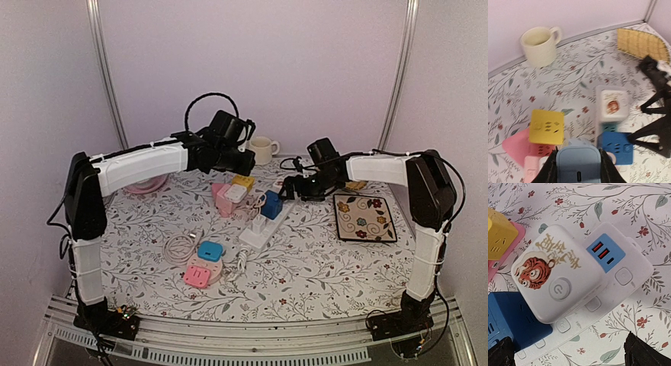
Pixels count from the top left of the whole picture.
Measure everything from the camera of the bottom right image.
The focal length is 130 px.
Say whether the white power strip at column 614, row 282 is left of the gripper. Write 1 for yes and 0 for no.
0

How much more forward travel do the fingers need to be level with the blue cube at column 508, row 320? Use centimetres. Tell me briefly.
I'd say 1.4 centimeters.

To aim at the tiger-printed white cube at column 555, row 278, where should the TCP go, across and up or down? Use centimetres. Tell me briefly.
The move is 0.9 centimeters left and 5.0 centimeters up.

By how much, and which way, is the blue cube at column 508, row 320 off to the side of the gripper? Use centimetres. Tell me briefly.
Around 5.1 centimeters left.

